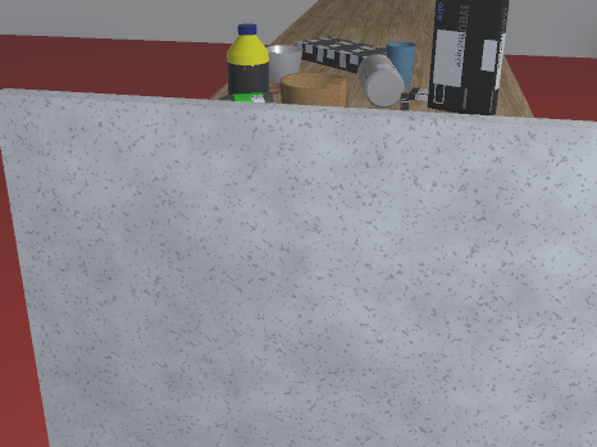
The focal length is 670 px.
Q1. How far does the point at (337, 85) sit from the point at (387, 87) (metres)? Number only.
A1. 0.106

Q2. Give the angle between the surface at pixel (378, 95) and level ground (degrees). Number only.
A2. 90

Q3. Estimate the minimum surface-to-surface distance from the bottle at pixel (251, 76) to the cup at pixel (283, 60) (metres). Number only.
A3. 0.135

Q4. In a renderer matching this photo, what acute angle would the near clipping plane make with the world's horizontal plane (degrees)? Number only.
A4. 64

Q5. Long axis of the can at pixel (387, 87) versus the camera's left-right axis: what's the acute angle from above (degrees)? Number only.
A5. 89

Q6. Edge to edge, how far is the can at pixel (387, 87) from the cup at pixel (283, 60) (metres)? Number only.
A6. 0.118

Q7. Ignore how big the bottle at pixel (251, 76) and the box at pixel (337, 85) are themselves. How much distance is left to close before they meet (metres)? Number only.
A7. 0.099

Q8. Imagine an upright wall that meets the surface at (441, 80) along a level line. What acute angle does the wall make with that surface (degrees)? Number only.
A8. 0

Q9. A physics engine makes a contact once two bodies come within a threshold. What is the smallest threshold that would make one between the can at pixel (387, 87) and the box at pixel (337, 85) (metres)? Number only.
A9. 0.038

